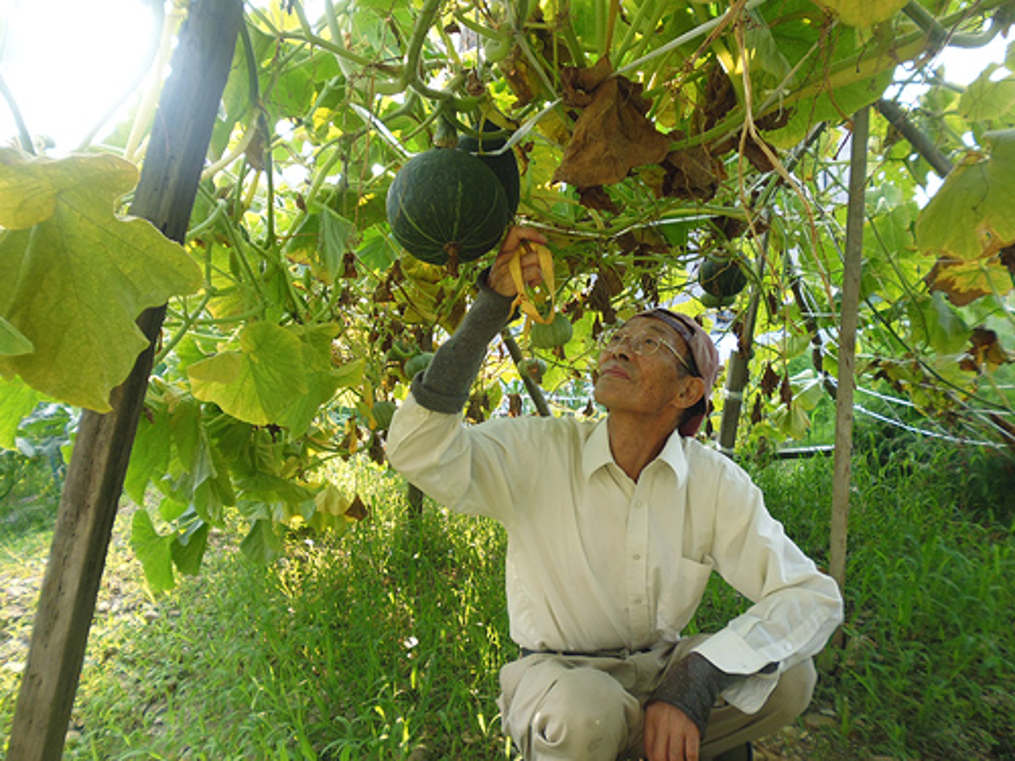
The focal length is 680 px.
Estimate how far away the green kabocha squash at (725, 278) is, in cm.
222.3
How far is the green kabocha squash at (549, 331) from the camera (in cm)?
185.0
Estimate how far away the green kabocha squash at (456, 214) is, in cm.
92.8
